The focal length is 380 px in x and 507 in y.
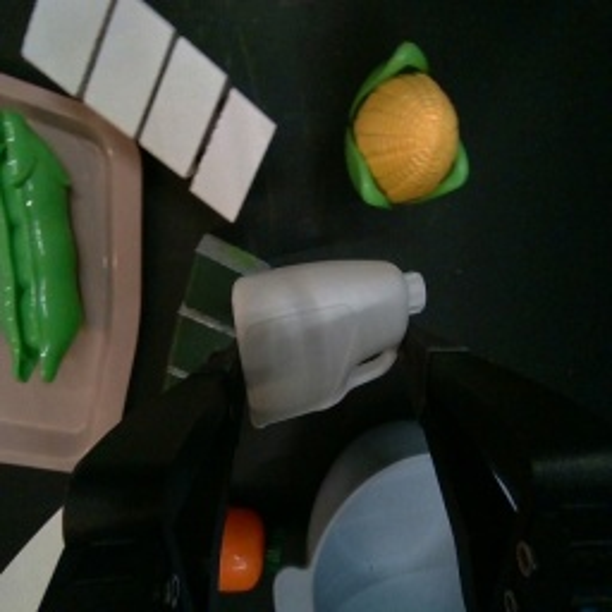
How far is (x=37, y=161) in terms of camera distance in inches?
6.77

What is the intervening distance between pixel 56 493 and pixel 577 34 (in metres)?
0.375

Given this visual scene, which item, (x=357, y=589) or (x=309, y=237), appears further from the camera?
(x=357, y=589)

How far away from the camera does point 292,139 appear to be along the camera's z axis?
0.680ft

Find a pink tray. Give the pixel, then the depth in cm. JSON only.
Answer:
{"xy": [29, 407], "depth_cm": 21.2}

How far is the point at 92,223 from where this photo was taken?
19.8 centimetres

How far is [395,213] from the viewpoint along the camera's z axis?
225 millimetres

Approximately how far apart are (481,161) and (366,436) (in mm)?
147

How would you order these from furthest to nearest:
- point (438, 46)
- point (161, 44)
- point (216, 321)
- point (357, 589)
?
point (357, 589) → point (438, 46) → point (216, 321) → point (161, 44)

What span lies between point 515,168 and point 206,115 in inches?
7.29

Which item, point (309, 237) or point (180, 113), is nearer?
point (180, 113)

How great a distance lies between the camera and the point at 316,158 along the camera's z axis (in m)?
0.211

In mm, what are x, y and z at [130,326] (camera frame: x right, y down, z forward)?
(-98, 9, 206)

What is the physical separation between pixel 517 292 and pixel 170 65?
22.8 centimetres

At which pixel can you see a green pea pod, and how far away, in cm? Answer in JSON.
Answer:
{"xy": [44, 228], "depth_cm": 17.5}

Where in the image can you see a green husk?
(369, 187)

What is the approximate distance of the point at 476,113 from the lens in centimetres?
22.0

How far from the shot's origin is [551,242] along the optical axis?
0.244 meters

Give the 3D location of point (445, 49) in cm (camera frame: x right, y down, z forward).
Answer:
(7.8, -10.8, 21.0)

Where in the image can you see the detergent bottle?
(326,340)

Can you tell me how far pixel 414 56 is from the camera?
16.7cm
